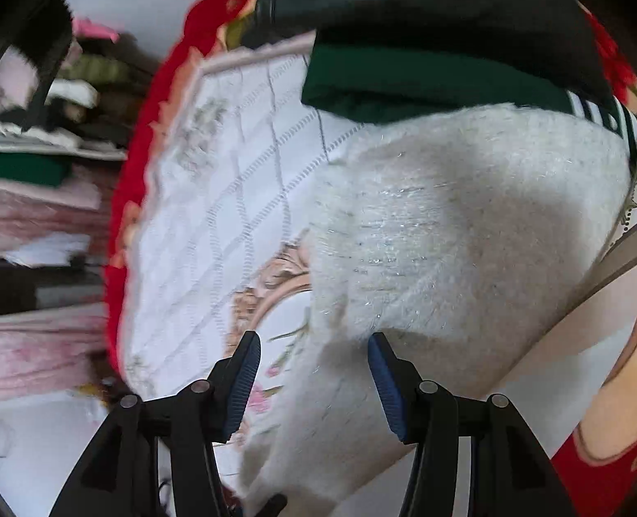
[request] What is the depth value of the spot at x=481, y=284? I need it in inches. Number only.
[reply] 4.3
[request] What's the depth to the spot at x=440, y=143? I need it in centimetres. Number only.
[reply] 11.8
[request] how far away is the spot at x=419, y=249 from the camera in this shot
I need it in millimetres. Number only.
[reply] 125
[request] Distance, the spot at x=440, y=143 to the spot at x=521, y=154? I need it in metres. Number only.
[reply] 0.049
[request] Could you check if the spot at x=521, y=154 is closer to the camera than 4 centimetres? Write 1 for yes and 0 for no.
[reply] 0
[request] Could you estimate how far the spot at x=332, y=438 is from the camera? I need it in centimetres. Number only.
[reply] 14.8
